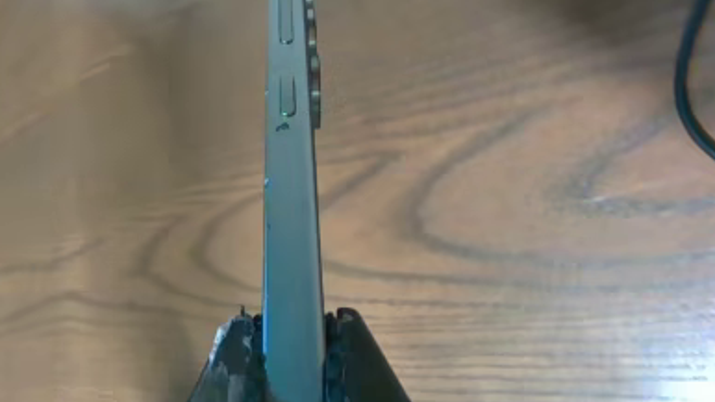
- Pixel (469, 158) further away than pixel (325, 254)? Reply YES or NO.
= NO
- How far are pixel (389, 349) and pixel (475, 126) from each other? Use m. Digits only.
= 0.141
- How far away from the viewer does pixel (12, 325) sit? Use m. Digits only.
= 0.737
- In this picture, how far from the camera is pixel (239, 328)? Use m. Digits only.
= 0.092
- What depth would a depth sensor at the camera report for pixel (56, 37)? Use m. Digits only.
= 0.697
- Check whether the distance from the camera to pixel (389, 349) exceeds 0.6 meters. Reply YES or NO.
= NO
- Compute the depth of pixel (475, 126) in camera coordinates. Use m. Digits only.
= 0.340
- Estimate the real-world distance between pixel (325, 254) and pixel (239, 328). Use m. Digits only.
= 0.315
